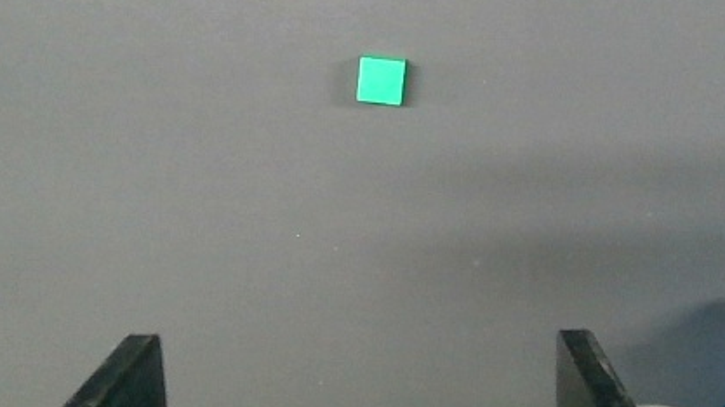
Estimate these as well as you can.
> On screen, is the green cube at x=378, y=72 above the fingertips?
Yes.
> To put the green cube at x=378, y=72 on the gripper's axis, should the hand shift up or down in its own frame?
The gripper should go up.
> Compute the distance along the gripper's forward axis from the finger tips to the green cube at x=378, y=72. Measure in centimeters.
About 38.5 centimeters, forward only.
